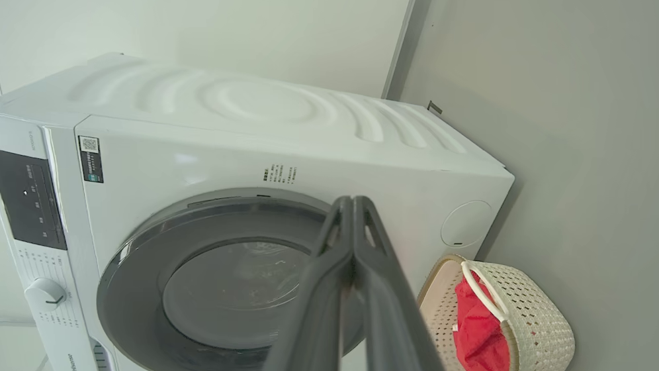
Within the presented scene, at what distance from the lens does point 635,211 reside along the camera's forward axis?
15.83 inches

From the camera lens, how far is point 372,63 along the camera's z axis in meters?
1.00

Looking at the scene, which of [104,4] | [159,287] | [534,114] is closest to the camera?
[159,287]

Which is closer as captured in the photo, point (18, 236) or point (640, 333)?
point (640, 333)

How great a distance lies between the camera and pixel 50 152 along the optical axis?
402mm

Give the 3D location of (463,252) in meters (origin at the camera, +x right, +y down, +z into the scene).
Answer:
(0.244, 0.120, 0.582)

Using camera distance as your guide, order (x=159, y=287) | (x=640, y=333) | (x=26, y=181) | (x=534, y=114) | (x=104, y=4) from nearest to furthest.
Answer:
(x=640, y=333), (x=26, y=181), (x=159, y=287), (x=534, y=114), (x=104, y=4)

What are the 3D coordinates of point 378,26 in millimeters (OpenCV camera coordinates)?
(140, -457, 950)

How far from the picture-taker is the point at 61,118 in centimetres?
40.4

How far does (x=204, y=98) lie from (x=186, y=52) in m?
0.48

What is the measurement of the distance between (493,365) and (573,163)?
0.35m

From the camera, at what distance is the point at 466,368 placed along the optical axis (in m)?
0.50

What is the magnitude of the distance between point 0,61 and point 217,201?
35.22 inches

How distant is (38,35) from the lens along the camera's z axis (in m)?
0.85

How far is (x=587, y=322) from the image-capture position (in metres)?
0.43

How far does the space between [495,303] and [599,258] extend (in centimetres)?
16.1

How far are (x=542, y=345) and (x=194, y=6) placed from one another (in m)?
1.04

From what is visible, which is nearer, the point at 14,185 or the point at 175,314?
the point at 14,185

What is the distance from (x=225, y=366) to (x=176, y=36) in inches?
32.67

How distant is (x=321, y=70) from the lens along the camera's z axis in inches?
39.13

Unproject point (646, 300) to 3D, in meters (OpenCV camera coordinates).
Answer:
(0.390, 0.141, 0.367)

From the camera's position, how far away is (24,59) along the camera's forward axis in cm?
87.1
